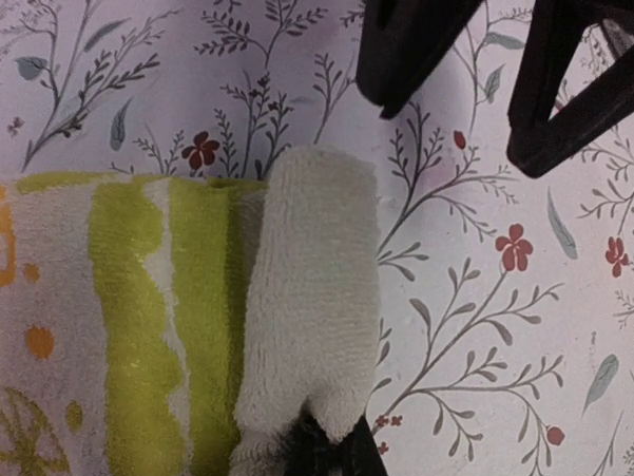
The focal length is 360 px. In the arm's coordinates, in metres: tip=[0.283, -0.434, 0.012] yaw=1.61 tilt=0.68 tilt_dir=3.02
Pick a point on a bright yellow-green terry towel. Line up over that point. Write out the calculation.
Bright yellow-green terry towel: at (122, 271)
Spot straight below the gripper: (335, 430)
Error right in the image ≈ -0.058 m
Error up in the image ≈ 0.042 m
Image right, in the arm's axes = (cos(yaw), sin(yaw)) = (cos(1.61), sin(1.61)) = (-0.039, 0.999)
Image up, in the arm's axes = (-sin(yaw), cos(yaw)) = (-0.999, -0.039)
Move = error right × image right + error up × image up = -0.058 × (-0.039, 0.999) + 0.042 × (-0.999, -0.039) = (-0.040, -0.060) m
Goal = tip + move = (0.283, -0.434) + (-0.040, -0.060) = (0.243, -0.494) m
Length of the move = √((-0.040)² + (-0.060)²) = 0.072 m
Lined up before moving (within 0.02 m)? 0.072 ≥ 0.02, so no
